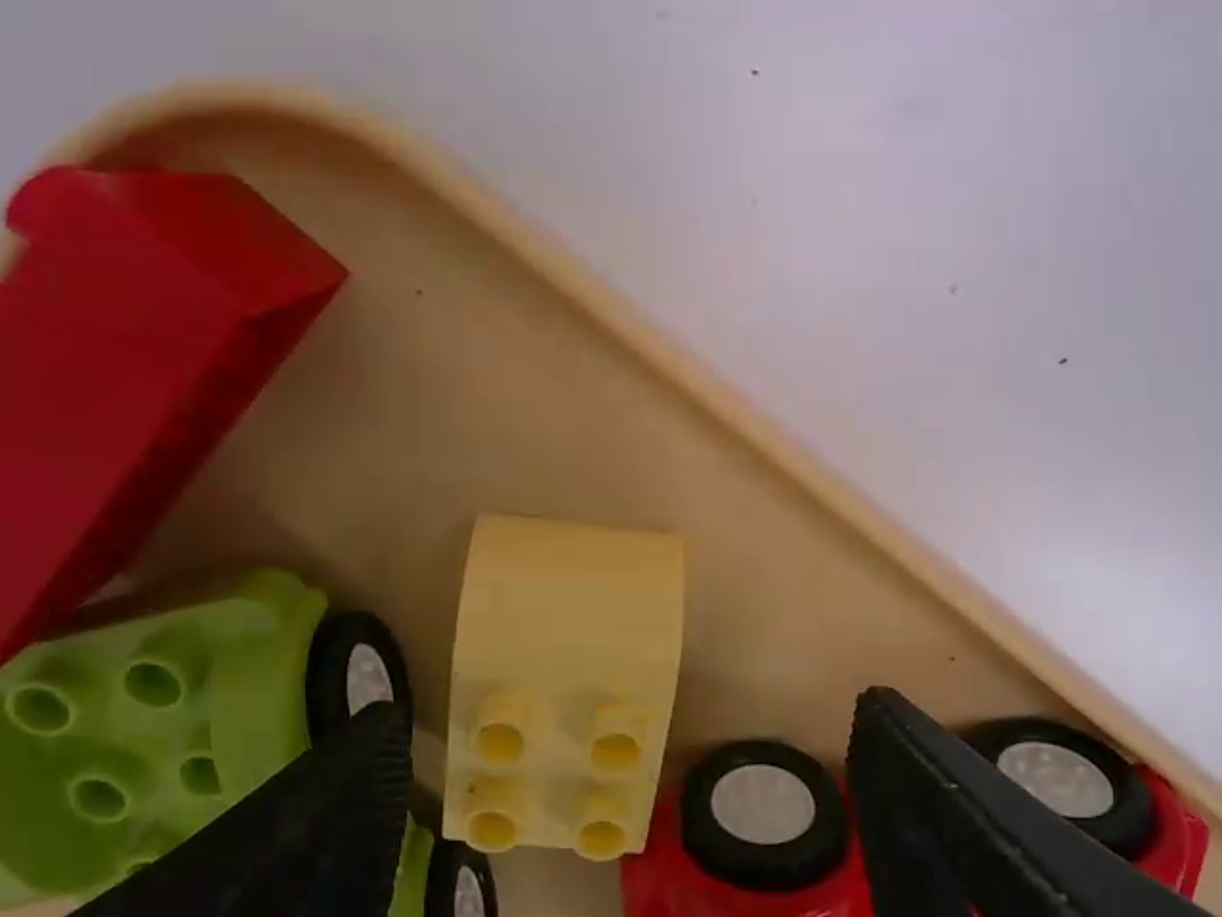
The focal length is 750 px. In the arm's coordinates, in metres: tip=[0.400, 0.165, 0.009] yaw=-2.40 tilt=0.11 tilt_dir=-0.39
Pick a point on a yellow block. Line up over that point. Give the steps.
Yellow block: pixel (569, 642)
Where the gripper would land: (635, 674)
Error right in the image ≈ -0.009 m
Error up in the image ≈ 0.005 m
Image right, in the arm's axes = (cos(yaw), sin(yaw)) = (cos(-2.40), sin(-2.40)) = (-0.737, -0.675)
Image up, in the arm's axes = (-sin(yaw), cos(yaw)) = (0.675, -0.737)
Move = error right × image right + error up × image up = -0.009 × (-0.737, -0.675) + 0.005 × (0.675, -0.737) = (0.010, 0.002) m
Target = tip + move = (0.400, 0.165) + (0.010, 0.002) = (0.410, 0.167) m
Distance to move = √(0.010² + 0.002²) = 0.010 m
Already lined up (within 0.02 m)? 0.010 < 0.02, so yes
